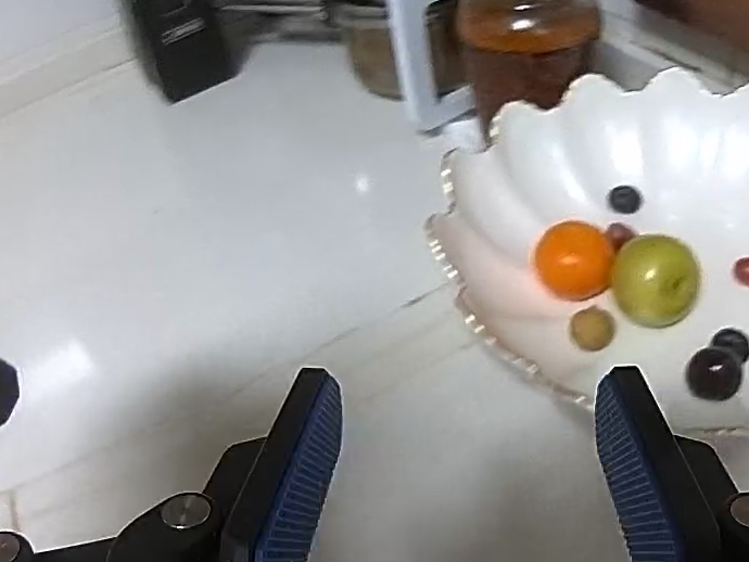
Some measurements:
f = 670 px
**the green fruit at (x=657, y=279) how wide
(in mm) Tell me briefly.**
Roughly 47 mm.

